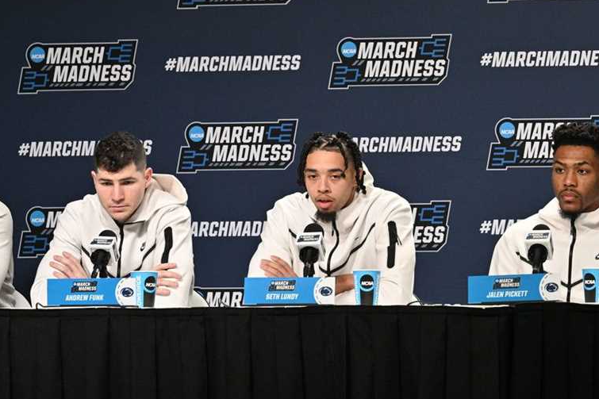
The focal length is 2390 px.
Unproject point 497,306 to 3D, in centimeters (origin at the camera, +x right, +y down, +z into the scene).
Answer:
(50, 27, 607)

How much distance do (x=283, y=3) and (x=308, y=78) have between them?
1.30 feet

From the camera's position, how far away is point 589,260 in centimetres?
915

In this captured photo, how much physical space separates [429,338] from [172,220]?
10.6 ft

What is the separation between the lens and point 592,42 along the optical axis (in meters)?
10.7

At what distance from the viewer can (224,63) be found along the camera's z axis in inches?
435

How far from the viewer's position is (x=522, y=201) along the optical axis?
35.0 feet

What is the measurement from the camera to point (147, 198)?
9360 millimetres

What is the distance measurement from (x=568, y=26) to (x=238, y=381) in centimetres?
492

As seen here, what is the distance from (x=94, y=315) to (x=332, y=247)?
313 cm

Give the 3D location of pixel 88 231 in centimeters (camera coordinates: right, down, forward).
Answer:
(-82, 12, 930)

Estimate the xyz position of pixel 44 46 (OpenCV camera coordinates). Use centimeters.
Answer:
(-119, -72, 1123)

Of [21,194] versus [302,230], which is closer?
[302,230]

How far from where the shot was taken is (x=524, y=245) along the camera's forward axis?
29.3 ft

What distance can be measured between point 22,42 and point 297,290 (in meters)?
4.61

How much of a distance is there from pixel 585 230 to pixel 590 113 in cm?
149

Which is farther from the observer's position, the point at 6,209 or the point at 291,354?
the point at 6,209

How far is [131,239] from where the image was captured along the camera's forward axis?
9.36m

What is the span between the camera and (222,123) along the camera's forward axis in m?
11.0

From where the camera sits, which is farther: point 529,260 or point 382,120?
point 382,120

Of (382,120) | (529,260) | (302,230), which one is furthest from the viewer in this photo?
(382,120)

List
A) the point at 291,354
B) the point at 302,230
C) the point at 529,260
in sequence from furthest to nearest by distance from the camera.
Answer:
the point at 302,230, the point at 529,260, the point at 291,354

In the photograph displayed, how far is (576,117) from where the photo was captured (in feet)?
35.0
